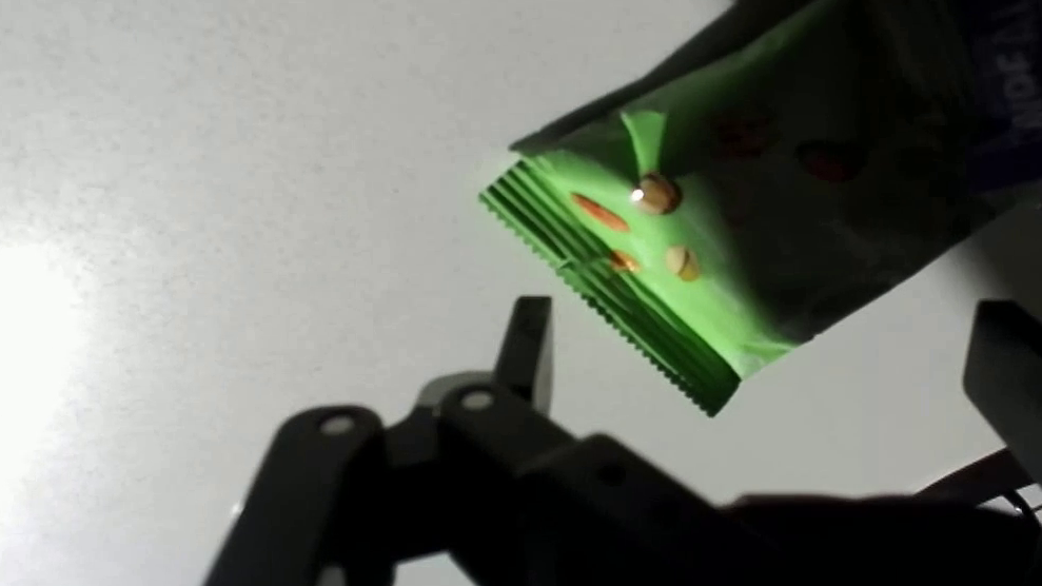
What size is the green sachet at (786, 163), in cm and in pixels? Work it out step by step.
Actual size ≈ 9.0 cm
Edge pixels: (590, 303), (922, 68)
Size in pixels = √((922 − 590)² + (303 − 68)²) = 407 px
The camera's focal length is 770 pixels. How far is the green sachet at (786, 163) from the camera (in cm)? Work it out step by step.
Distance = focal length × actual size ÷ size in pixels = 770 × 9.0 ÷ 407 = 17.0 cm
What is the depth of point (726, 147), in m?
0.15
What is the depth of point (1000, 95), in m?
0.15
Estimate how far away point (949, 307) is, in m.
0.23
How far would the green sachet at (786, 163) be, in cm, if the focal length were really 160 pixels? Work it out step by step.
Distance = focal length × actual size ÷ size in pixels = 160 × 9.0 ÷ 407 = 3.5 cm
